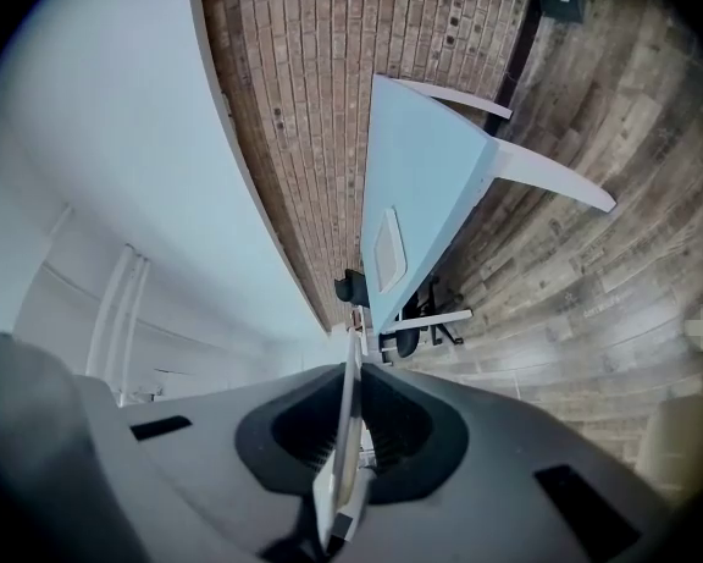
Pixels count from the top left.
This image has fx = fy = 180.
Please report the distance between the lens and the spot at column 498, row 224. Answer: That's 933 millimeters.
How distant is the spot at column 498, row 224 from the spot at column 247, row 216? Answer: approx 1616 millimeters
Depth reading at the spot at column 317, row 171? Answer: 1017 millimeters from the camera.
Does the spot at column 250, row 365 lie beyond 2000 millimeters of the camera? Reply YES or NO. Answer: YES.
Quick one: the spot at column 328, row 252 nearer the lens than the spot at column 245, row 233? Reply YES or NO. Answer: NO.
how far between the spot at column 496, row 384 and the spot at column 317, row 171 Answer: Estimated: 1835 millimeters.
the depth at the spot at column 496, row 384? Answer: Maybe 984 millimeters.
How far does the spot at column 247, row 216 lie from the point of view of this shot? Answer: That's 1100 millimeters.
